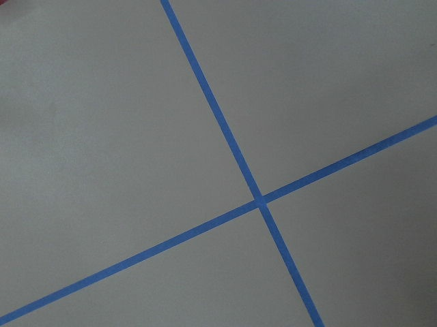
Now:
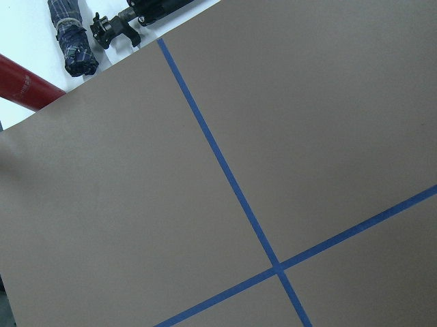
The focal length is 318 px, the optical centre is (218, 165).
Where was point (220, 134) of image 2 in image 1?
[201, 48]
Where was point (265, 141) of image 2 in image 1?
[253, 57]
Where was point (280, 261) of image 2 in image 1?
[263, 193]
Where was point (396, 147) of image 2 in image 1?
[401, 68]
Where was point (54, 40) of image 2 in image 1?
out of view
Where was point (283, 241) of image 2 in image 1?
[267, 171]
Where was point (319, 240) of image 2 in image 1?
[308, 171]
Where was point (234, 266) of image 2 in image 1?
[211, 198]
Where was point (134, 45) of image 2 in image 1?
out of view
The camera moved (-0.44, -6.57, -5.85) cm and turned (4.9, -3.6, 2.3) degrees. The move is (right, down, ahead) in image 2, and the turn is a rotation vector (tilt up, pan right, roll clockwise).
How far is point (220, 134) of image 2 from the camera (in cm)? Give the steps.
In image 1: (201, 48)
Lens distortion: small
Corrected for the turn = (201, 48) rotated by (-4.9, 3.6, -2.3) degrees = (217, 79)
Disparity in y = 79 − 134 = -55 px
Pixels from centre = 79 − 165 = -86 px
Depth = (focal length × move down − pixels from centre × move ahead) ÷ disparity = (318 × (-6.57) − (-86) × (-5.85)) ÷ (-55) = (-2089.26 − 503.1) ÷ (-55) = -2592.36 ÷ (-55) = 47.1 cm
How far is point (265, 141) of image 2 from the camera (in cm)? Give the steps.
In image 1: (253, 57)
Lens distortion: small
Corrected for the turn = (253, 57) rotated by (-4.9, 3.6, -2.3) degrees = (268, 84)
Disparity in y = 84 − 141 = -57 px
Pixels from centre = 84 − 165 = -81 px
Depth = (focal length × move down − pixels from centre × move ahead) ÷ disparity = (318 × (-6.57) − (-81) × (-5.85)) ÷ (-57) = (-2089.26 − 473.85) ÷ (-57) = -2563.11 ÷ (-57) = 45.0 cm
